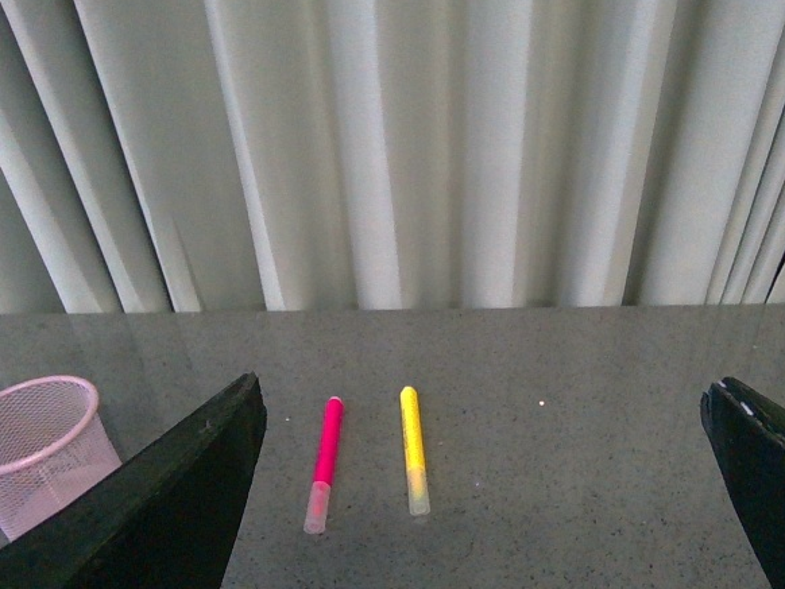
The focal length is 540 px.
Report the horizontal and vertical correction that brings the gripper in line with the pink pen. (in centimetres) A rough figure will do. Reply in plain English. Shift it 10 cm left and 29 cm down.
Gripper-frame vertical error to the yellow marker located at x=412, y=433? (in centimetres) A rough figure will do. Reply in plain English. It's 29 cm down.
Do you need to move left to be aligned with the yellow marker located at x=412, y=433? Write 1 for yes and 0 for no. 1
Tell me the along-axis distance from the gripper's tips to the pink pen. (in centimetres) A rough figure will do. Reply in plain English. 22 cm more.
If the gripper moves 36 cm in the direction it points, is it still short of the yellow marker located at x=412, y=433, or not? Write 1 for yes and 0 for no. 0
